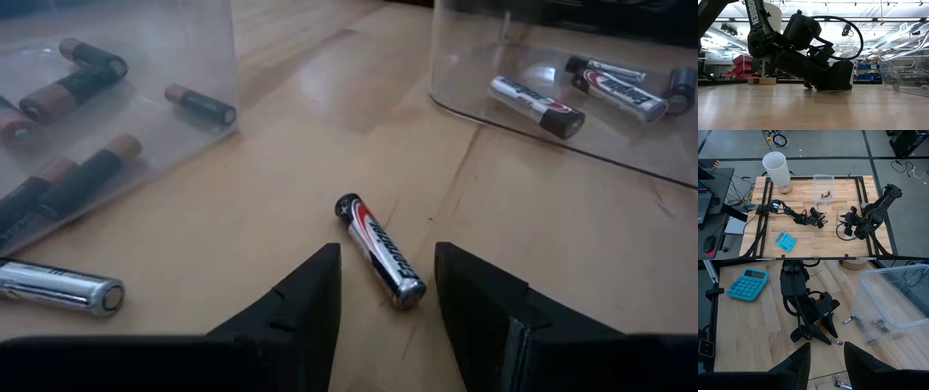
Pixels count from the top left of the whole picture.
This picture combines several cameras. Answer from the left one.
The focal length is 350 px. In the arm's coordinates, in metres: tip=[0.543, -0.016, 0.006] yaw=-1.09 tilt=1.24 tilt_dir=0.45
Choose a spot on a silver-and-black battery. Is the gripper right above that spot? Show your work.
Silver-and-black battery: at (379, 251)
Where the gripper would land: (384, 260)
Error right in the image ≈ -0.001 m
Error up in the image ≈ 0.003 m
Image right, in the arm's axes = (cos(yaw), sin(yaw)) = (cos(-1.09), sin(-1.09)) = (0.462, -0.887)
Image up, in the arm's axes = (-sin(yaw), cos(yaw)) = (0.887, 0.462)
Move = error right × image right + error up × image up = -0.001 × (0.462, -0.887) + 0.003 × (0.887, 0.462) = (0.002, 0.002) m
New position = tip + move = (0.543, -0.016) + (0.002, 0.002) = (0.545, -0.014) m
Distance to move = √(0.002² + 0.002²) = 0.003 m
Lined up (within 0.02 m)? 0.003 < 0.02, so yes
